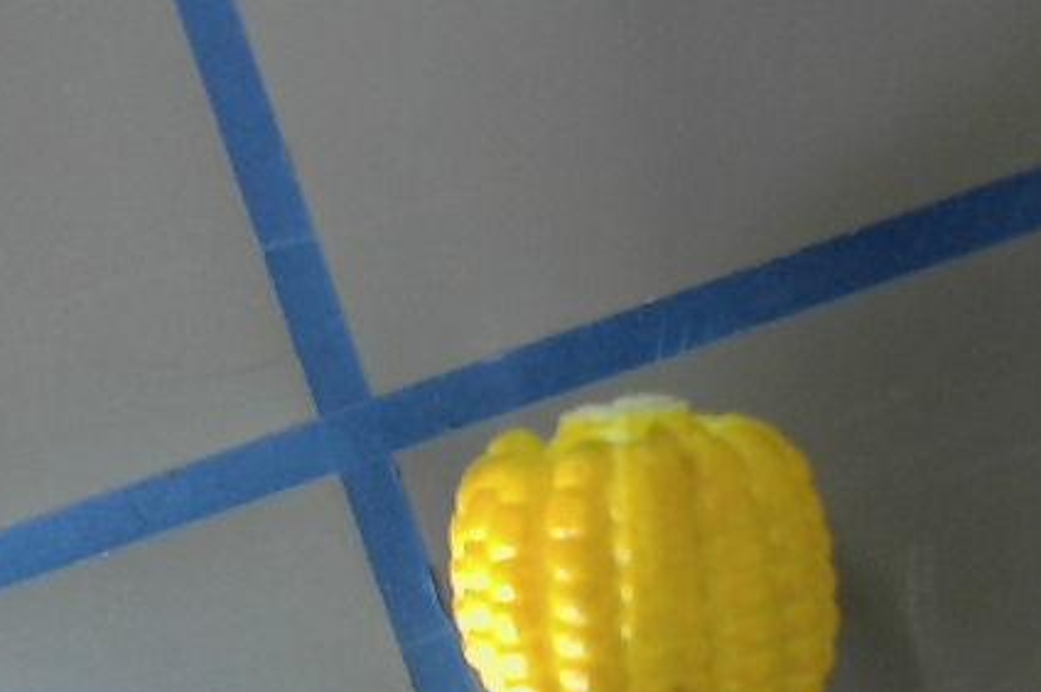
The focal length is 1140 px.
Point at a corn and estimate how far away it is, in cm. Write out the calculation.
Position in the image: (644, 607)
Opposite edges: (482, 679), (823, 679)
Size in pixels = 823 - 482 = 341 px
Physical size ≈ 4.4 cm
Distance from the camera = focal length × physical size / size in pixels = 1140 × 4.4 / 341 = 14.7 cm
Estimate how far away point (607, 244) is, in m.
0.185
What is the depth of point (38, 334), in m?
0.193
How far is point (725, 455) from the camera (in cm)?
14.6
